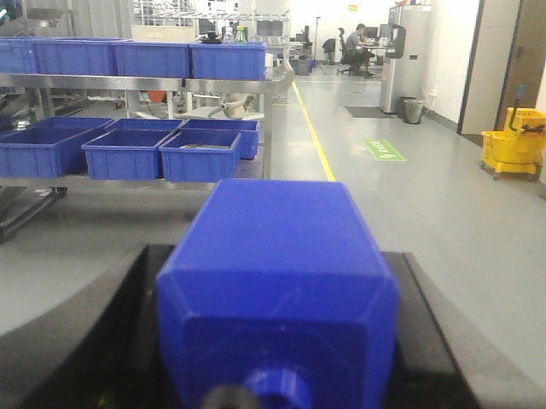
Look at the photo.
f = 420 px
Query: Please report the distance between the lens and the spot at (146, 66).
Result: Roughly 1.81m
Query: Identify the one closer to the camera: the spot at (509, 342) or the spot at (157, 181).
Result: The spot at (509, 342)
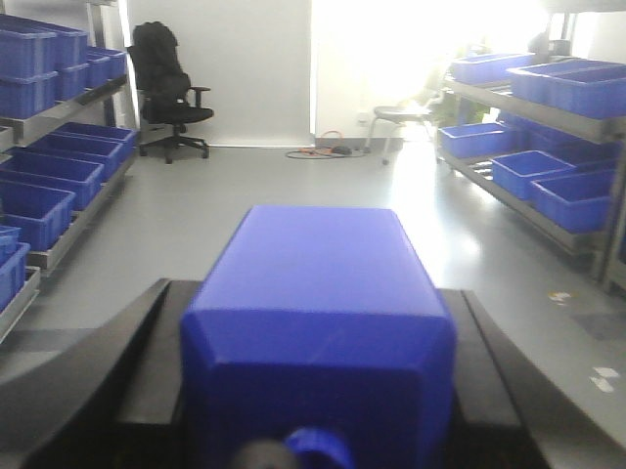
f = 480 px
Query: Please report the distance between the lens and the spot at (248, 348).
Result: Roughly 0.07m
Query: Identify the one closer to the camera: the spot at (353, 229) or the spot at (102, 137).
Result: The spot at (353, 229)
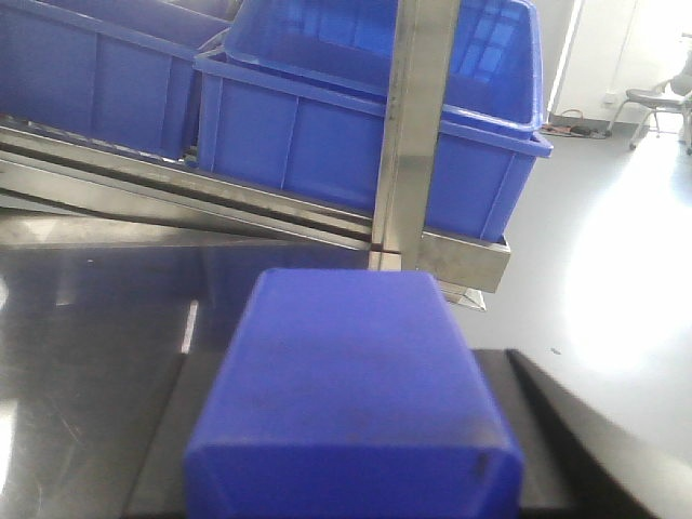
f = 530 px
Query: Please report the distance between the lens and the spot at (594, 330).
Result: Roughly 1.81m
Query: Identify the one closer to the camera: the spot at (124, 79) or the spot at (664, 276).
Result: The spot at (124, 79)
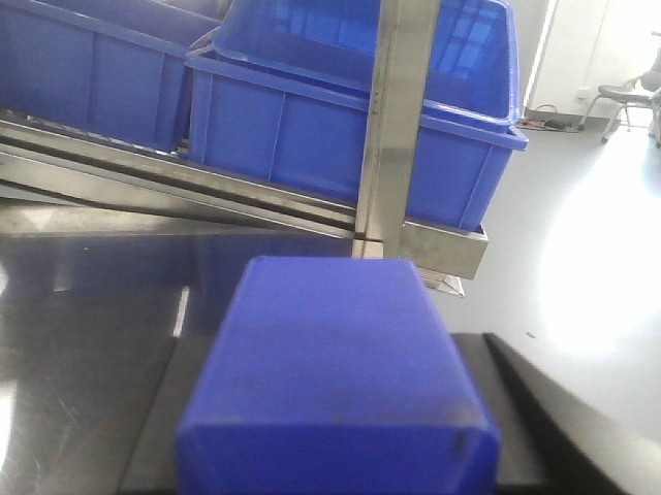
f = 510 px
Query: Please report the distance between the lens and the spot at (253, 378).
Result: Roughly 0.07m
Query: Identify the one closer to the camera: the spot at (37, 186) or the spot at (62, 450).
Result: The spot at (62, 450)
